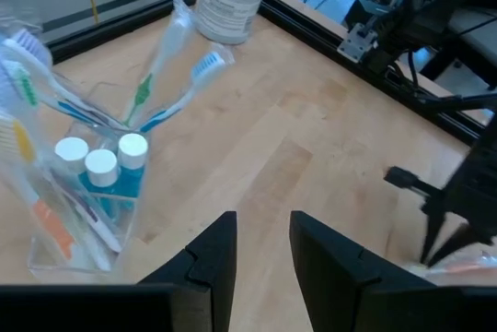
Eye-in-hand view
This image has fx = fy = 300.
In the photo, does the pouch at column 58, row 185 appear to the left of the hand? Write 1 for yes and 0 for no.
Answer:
1
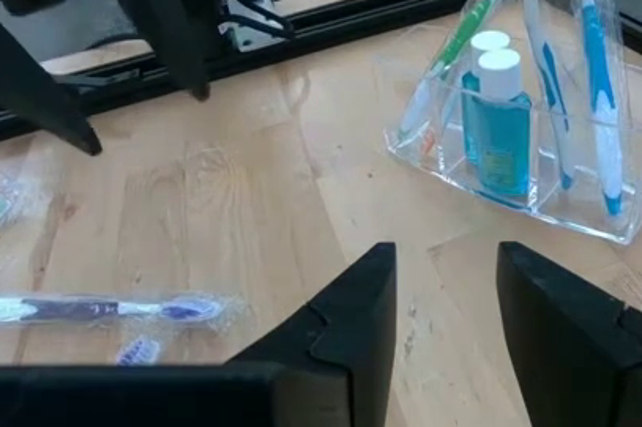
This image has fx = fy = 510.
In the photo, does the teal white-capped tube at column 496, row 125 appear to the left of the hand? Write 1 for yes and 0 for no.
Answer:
0
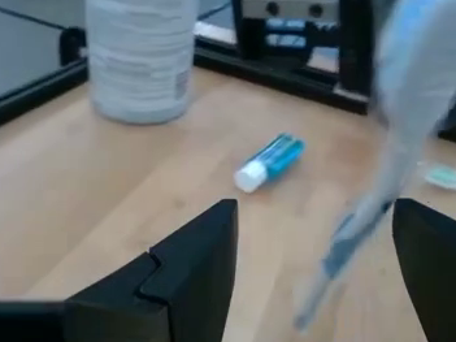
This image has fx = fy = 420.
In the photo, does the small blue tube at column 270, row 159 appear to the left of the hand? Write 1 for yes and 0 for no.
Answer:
1
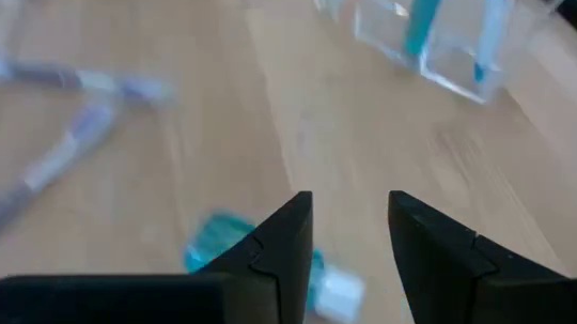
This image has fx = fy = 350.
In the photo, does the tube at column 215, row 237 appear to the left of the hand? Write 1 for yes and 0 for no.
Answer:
1
